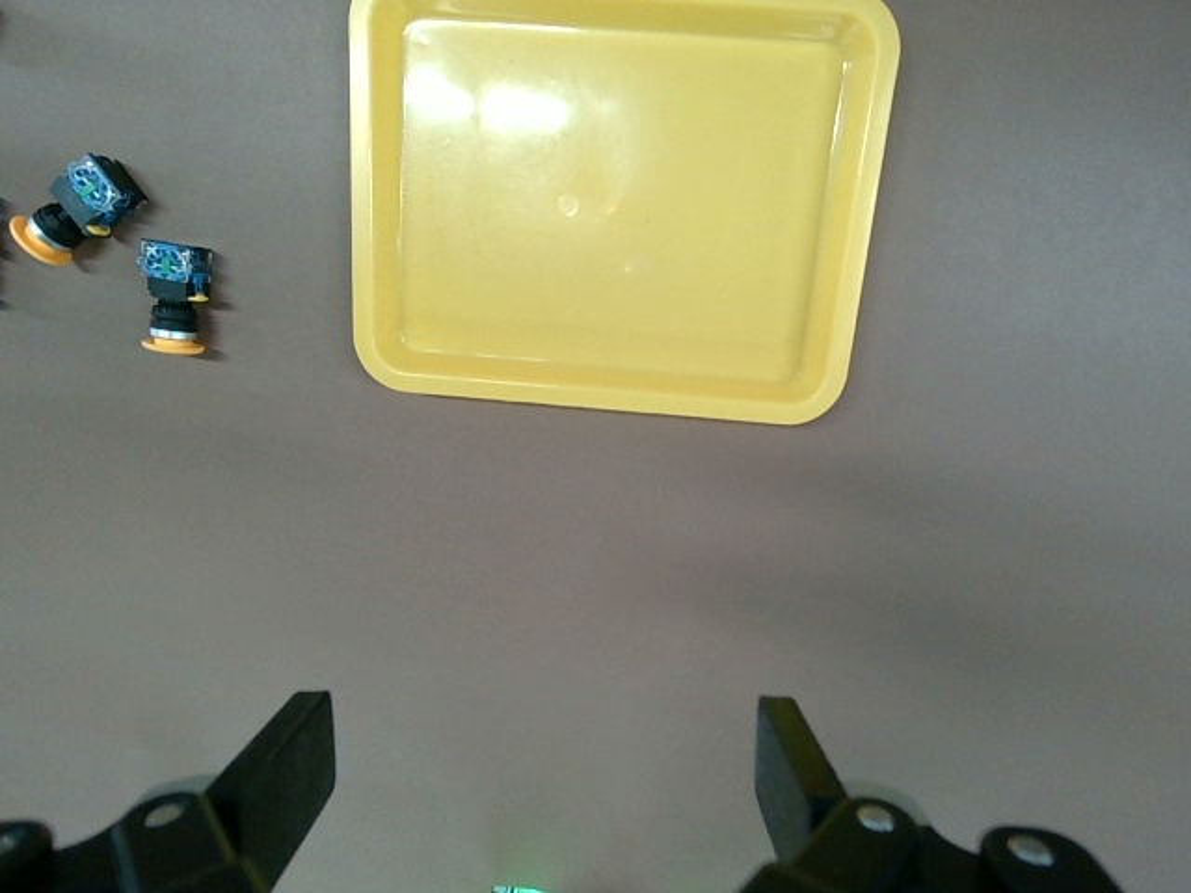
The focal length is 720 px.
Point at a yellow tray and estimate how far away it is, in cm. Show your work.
Location: (615, 205)
Edges: (352, 213), (873, 213)
Size in pixels = 873 - 352 = 521 px
Actual size ~ 33.7 cm
Depth = focal length * actual size / size in pixels = 720 * 33.7 / 521 = 46.6 cm
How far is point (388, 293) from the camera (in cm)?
49.8
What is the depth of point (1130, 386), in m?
0.49
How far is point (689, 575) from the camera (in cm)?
55.0
